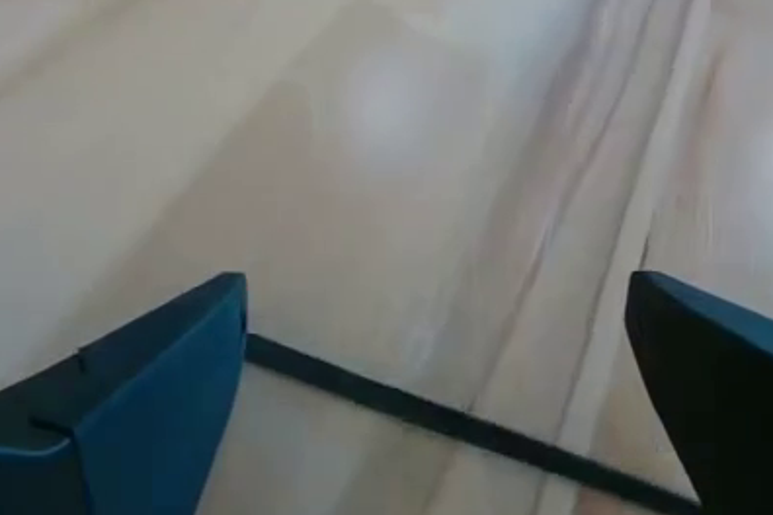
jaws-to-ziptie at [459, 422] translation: 0.1 centimeters to the left, then 2.5 centimeters down, then 0.1 centimeters back
